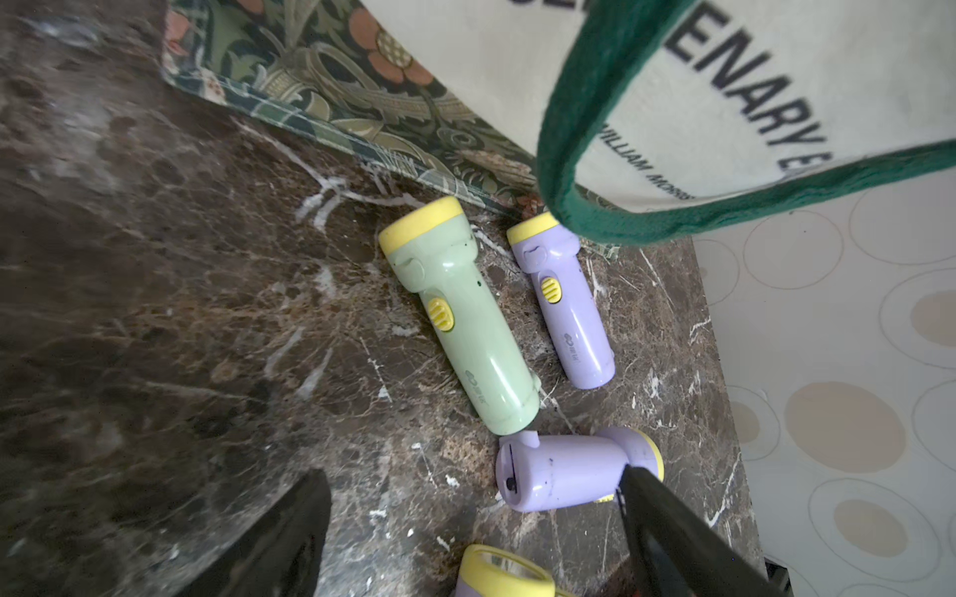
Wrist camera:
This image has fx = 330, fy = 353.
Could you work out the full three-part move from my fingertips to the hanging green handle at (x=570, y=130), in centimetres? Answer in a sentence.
Your fingertips get to the hanging green handle at (x=570, y=130) if you move the hand 2.4 cm to the right, 8.6 cm up and 2.8 cm forward.

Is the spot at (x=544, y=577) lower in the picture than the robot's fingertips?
Yes.

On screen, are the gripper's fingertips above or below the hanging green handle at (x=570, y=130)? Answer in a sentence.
In the picture, the gripper's fingertips are below the hanging green handle at (x=570, y=130).

